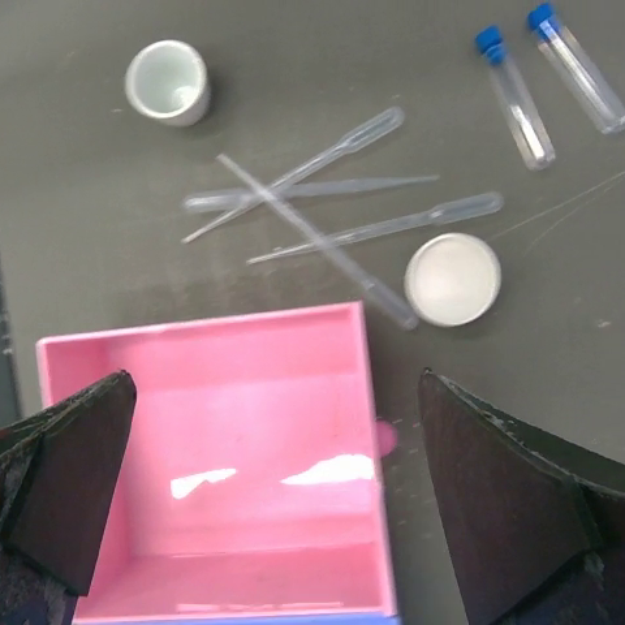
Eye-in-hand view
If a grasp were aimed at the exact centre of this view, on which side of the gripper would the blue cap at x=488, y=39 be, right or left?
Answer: right
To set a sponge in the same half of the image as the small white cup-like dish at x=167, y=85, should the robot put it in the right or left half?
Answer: left
